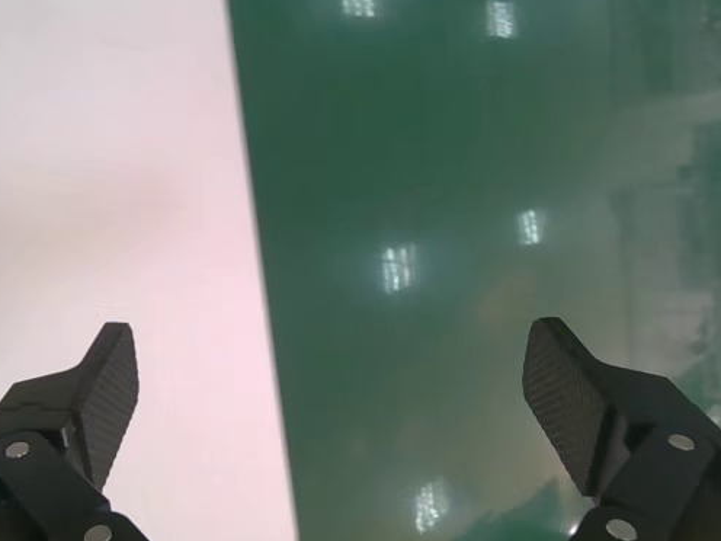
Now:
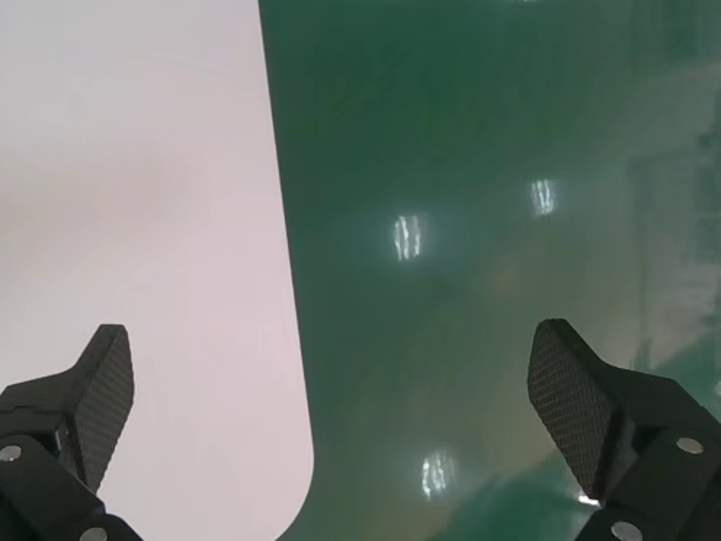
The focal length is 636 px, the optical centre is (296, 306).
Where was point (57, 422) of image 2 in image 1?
on the gripper
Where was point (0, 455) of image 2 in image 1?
on the gripper
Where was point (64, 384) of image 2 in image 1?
on the gripper
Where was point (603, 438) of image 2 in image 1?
on the gripper
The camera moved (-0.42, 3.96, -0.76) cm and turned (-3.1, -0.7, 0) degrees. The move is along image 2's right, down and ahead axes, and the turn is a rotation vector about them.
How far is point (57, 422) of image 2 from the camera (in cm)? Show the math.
In image 1: it moves with the camera, so can't triangulate
Estimated depth ≈ 10.7 cm
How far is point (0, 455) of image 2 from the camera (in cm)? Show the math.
In image 1: it moves with the camera, so can't triangulate
Estimated depth ≈ 9.6 cm
